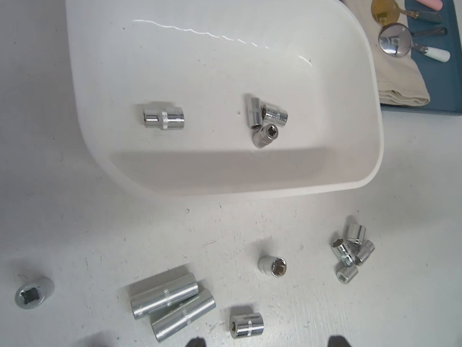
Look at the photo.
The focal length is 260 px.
Q: Would the short socket @ 264,135 need a longer hook than the small socket @ 34,292 to pull it in to the camera?
[A] yes
[B] no
A: A
Q: If this were one lens of a stereo pair, which would show the smaller disparity between left and right images: the short socket @ 264,135 or the small socket @ 34,292?
[A] the small socket
[B] the short socket
A: B
Q: Sorting the short socket @ 264,135 and the small socket @ 34,292 by pixel row counted from the top, smallest first, which ends up first in the list: the short socket @ 264,135 or the small socket @ 34,292?
[A] the short socket
[B] the small socket
A: A
Q: If this photo were rotated 90 degrees counterclockwise, would the short socket @ 264,135 end up below or above the small socket @ 34,292?
[A] below
[B] above
A: B
Q: Project the centers of the small socket @ 34,292 and the short socket @ 264,135 onto the image's horizontal axis. Which end of the resulting interval, right or left, comes from the small socket @ 34,292?
[A] right
[B] left
A: B
